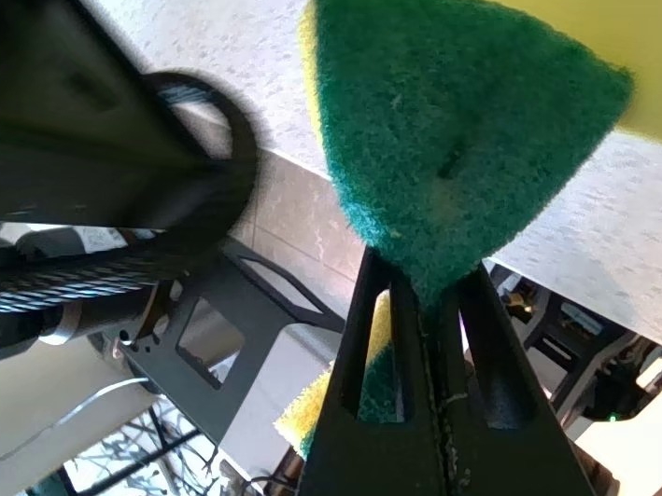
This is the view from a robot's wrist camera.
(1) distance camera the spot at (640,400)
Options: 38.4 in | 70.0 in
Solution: 38.4 in
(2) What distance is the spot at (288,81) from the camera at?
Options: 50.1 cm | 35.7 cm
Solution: 35.7 cm
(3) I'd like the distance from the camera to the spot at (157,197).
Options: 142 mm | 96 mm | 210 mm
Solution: 96 mm
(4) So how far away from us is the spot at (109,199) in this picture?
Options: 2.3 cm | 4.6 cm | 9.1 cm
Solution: 9.1 cm
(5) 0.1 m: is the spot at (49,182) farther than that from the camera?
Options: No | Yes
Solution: No
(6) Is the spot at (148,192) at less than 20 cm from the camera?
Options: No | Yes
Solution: Yes
